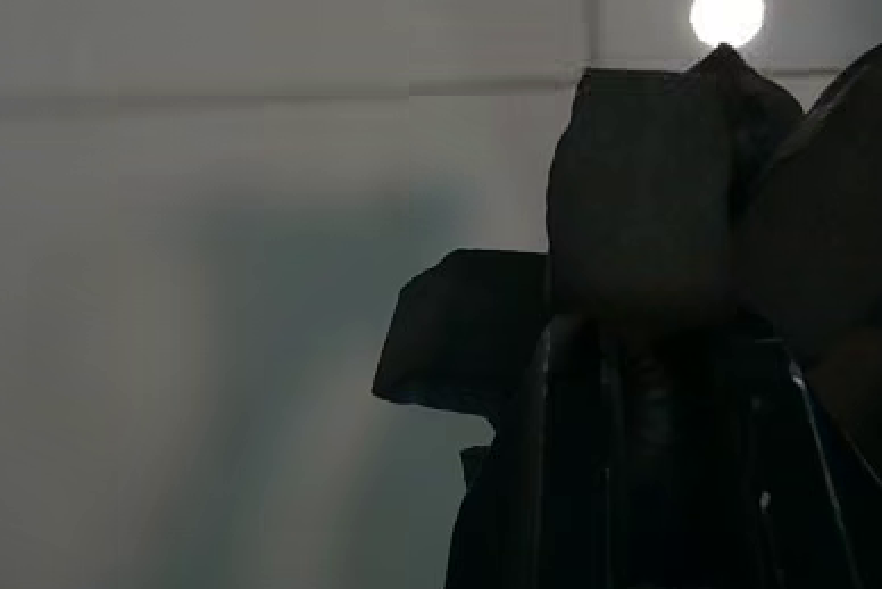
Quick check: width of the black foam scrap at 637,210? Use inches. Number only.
0.8
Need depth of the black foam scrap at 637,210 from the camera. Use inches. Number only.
4.2
